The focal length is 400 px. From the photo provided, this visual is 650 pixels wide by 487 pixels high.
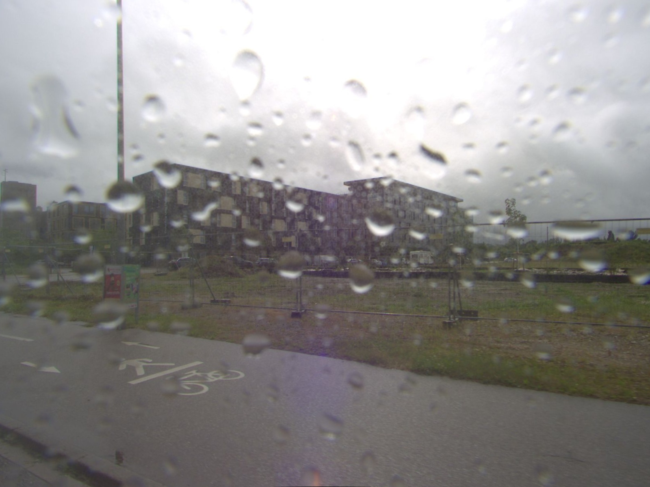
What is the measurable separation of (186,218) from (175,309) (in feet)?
192

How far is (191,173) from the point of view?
2623 inches

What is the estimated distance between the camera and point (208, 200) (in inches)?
2707

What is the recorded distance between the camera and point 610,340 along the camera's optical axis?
6.66 metres

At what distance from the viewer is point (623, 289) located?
61.6 ft

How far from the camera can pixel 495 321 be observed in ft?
29.4

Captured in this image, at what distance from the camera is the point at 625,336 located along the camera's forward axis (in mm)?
6802

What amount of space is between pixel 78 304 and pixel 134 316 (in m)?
3.36

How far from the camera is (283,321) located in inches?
340

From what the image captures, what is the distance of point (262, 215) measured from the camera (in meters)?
77.8

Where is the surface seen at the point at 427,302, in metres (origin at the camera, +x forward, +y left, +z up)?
(14.25, -3.67, -2.02)

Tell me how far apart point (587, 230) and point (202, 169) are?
2641 inches

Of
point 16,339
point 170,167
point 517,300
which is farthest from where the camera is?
point 170,167

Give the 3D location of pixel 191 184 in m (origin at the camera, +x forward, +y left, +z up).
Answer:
(66.63, 22.23, 9.50)

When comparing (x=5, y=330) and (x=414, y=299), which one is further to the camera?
(x=414, y=299)

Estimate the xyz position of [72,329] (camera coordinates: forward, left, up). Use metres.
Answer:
(7.70, 4.92, -1.62)

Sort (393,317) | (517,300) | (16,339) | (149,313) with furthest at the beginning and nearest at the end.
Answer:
(517,300) > (149,313) > (393,317) > (16,339)

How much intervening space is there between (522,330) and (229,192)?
6871 centimetres

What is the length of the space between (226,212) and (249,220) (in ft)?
18.1

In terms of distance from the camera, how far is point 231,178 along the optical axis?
238 ft

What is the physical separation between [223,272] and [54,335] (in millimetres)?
23834

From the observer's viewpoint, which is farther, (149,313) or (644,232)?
(149,313)

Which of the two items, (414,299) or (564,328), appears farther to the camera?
(414,299)
